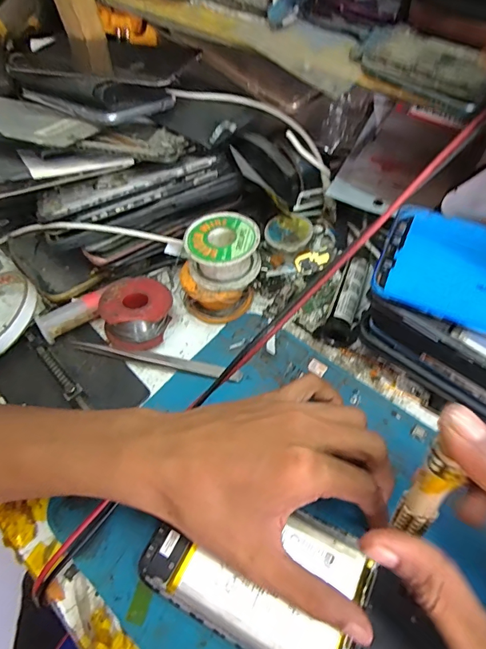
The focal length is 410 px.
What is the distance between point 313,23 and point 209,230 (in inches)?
5.77

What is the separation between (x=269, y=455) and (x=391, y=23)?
0.832 feet

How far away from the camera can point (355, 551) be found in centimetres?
22.4

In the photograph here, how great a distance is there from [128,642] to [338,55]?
13.72 inches

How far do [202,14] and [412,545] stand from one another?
13.62 inches

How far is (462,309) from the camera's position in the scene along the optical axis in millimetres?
226

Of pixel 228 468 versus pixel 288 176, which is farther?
pixel 288 176

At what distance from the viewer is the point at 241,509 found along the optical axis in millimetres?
193

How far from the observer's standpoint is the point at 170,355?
311 mm

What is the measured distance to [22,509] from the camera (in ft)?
0.857

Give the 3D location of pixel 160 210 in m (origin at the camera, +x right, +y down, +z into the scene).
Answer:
(-0.066, -0.091, 0.334)

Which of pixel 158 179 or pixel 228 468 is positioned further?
pixel 158 179

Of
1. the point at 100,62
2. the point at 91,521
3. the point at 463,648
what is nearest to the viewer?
the point at 463,648

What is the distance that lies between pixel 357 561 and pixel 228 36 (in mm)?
338

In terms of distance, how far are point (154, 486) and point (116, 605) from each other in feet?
0.258

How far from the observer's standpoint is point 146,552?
0.231 m

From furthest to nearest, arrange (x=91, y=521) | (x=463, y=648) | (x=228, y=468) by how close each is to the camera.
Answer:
(x=91, y=521) → (x=228, y=468) → (x=463, y=648)

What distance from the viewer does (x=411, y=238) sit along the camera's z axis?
0.256 metres

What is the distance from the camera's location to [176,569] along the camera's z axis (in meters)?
0.225

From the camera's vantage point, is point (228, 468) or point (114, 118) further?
point (114, 118)

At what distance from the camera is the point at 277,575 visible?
192 millimetres

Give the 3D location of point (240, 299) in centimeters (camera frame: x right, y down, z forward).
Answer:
(-0.2, -2.0, 32.6)

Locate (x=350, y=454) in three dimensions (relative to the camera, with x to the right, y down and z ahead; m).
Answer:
(0.055, 0.067, 0.214)
